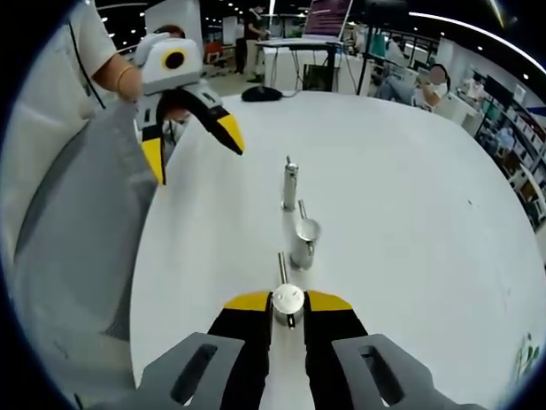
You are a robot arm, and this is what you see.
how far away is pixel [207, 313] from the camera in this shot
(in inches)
~6 in
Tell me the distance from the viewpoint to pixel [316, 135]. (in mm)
~333 mm
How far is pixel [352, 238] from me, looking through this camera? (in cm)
~20 cm
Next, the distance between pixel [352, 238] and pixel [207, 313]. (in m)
~0.17 m
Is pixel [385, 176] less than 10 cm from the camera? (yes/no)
No
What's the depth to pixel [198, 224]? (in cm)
~22 cm
